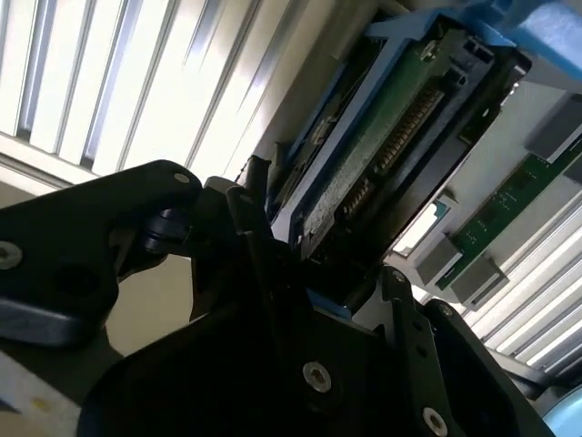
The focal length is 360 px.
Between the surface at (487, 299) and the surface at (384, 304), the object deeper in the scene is the surface at (487, 299).
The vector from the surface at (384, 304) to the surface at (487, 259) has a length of 0.208 metres.
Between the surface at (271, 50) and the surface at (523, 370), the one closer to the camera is the surface at (271, 50).
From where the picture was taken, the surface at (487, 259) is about 0.270 metres away.
